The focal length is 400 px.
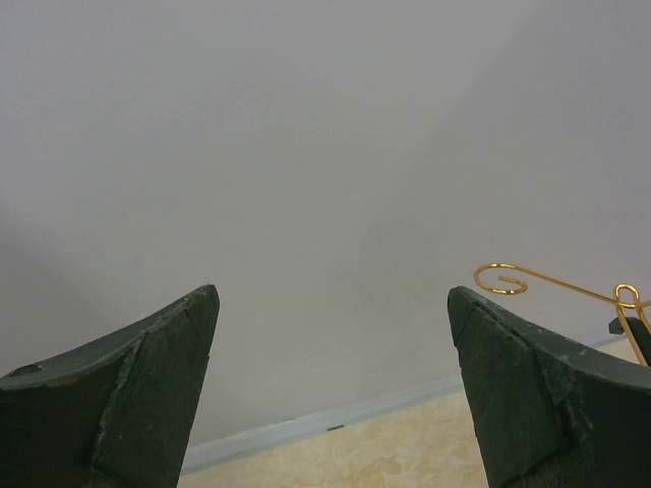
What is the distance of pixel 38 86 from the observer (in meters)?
0.363

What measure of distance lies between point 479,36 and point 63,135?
1.463 ft

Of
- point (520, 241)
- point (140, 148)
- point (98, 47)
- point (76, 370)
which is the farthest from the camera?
point (520, 241)

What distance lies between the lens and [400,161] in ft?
1.561

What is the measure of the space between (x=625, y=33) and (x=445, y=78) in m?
0.234

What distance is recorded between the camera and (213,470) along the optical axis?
562 millimetres

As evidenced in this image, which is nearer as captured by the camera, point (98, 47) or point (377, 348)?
point (98, 47)

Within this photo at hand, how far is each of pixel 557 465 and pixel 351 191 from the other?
0.415 m

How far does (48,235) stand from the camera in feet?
1.378

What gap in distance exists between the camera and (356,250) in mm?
514

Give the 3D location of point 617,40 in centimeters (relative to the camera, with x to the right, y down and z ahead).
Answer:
(34.5, -24.6, 47.3)

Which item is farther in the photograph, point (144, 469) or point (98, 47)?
point (98, 47)

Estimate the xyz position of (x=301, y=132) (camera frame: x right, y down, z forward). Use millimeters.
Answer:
(-32, -123, 436)

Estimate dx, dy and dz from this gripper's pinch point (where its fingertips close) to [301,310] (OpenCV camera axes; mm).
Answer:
(-40, 69, 384)

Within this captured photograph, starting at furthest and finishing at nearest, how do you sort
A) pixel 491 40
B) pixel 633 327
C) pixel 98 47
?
1. pixel 491 40
2. pixel 98 47
3. pixel 633 327

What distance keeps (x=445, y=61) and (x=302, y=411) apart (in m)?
0.520

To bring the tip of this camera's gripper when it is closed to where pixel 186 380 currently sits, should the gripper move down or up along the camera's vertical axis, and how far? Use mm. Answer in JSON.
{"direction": "down", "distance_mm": 22}

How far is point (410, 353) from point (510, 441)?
1.742 ft

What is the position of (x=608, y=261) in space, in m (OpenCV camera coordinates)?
(0.440, 0.027, 0.623)

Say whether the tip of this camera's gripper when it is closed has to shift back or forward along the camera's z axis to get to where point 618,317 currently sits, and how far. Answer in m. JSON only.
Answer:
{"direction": "forward", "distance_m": 0.185}

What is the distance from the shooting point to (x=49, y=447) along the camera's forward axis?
6.4cm

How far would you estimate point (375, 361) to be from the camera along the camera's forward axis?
60.1cm

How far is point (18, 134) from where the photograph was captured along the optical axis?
375mm

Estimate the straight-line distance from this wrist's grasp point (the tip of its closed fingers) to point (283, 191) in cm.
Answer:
32.5

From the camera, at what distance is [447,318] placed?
596 millimetres

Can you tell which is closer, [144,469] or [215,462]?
[144,469]

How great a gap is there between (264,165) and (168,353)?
1.170 ft
